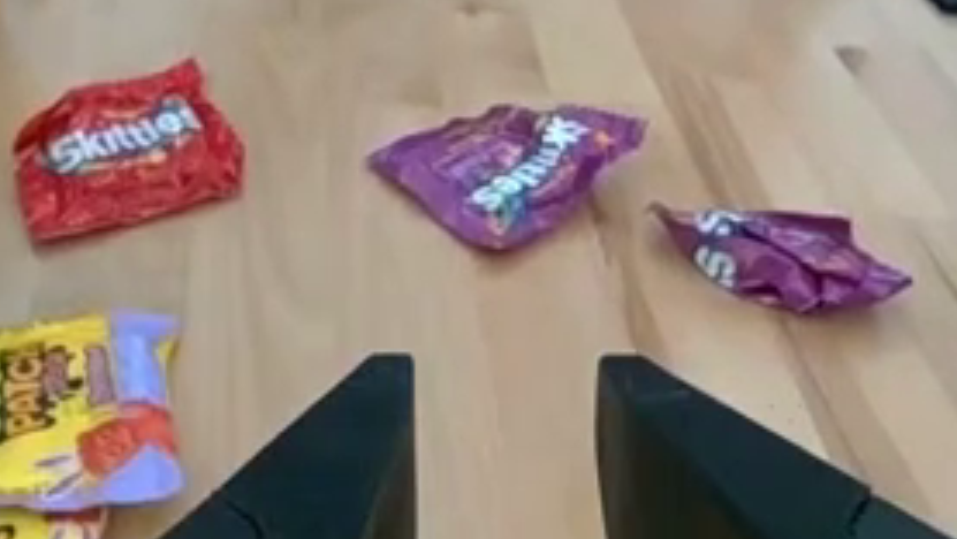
Does the purple packet seen at x=502, y=167 have a width larger than 6 centimetres? Answer: Yes
How far away from the viewer does the purple packet seen at x=502, y=167 sit? Roughly is fine. Write numbers in words. Answer: Forty-one centimetres
